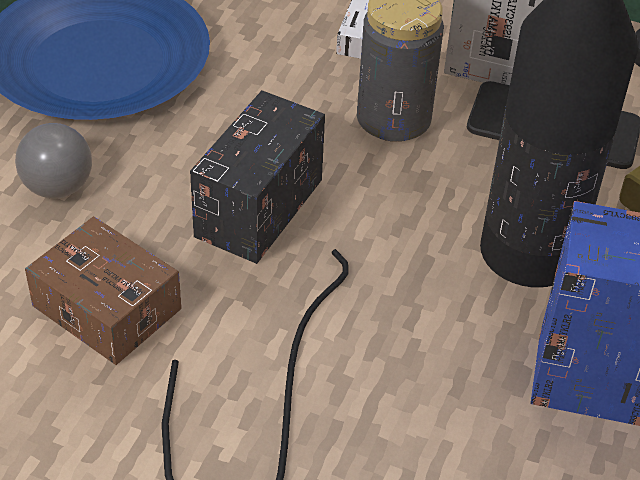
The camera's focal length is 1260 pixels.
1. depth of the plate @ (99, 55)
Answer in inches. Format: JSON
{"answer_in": 49.7}
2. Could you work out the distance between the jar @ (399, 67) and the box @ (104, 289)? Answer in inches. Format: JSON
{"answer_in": 13.2}
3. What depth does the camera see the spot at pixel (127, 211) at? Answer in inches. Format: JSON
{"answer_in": 44.1}
